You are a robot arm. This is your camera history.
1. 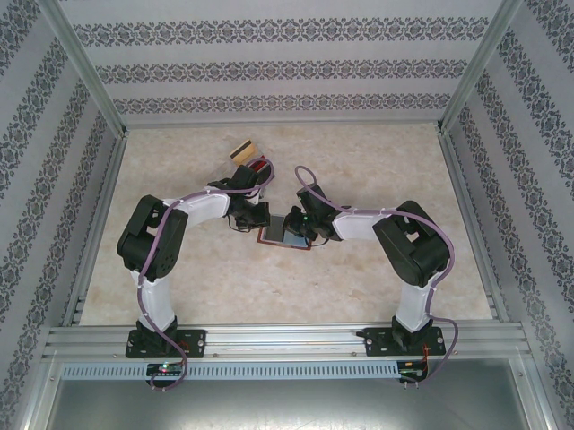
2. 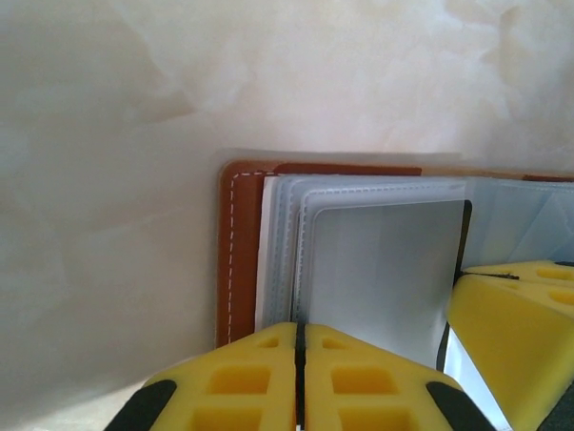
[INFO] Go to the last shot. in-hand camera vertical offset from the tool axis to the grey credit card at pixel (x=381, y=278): up 0.3 centimeters
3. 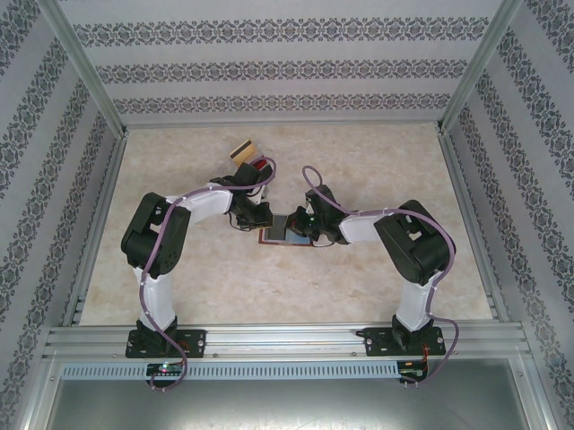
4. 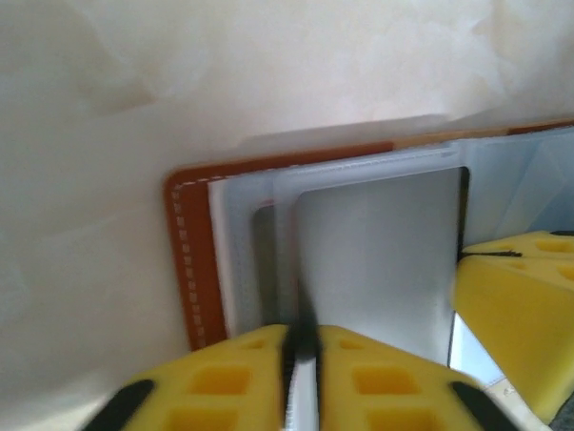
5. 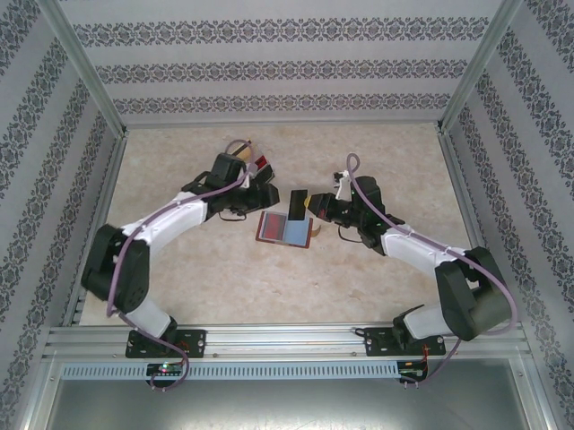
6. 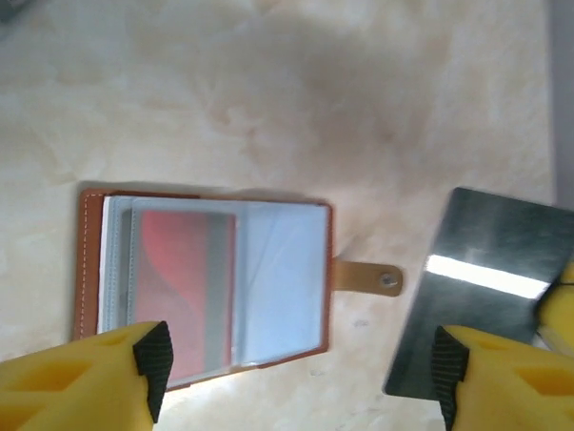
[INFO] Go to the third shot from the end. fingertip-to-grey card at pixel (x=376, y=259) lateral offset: right 2.0 centimeters
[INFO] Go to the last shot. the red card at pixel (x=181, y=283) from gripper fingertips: 11.5 centimeters
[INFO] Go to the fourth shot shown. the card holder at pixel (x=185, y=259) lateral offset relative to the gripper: left 2.6 centimeters
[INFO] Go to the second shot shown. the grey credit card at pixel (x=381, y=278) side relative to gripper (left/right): right
